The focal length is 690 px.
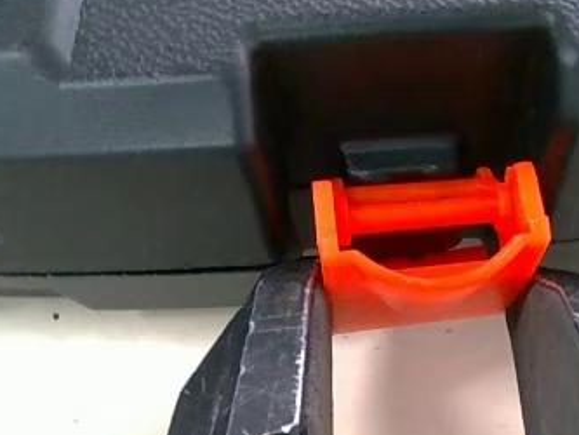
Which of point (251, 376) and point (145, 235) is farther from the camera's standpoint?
point (145, 235)

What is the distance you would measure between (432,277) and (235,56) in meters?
0.038

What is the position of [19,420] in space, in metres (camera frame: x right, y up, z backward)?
(-0.047, -0.036, -0.124)

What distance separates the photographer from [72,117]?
0.078 metres

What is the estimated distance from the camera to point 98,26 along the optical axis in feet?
0.266

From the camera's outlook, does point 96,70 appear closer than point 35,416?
Yes

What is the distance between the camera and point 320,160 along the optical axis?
3.67 inches

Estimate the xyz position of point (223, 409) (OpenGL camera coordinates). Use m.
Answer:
(-0.006, -0.019, -0.067)

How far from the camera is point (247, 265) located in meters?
0.098

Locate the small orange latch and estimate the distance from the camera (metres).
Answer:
(428, 246), 0.096 metres

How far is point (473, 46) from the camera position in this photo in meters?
0.077

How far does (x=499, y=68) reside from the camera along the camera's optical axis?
3.15 inches

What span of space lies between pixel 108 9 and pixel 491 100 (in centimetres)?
4.6

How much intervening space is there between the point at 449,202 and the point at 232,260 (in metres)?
0.031

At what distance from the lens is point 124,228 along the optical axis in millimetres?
90

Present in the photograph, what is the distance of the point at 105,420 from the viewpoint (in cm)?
12.2

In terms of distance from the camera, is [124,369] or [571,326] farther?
[124,369]

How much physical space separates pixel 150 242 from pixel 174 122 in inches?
0.88
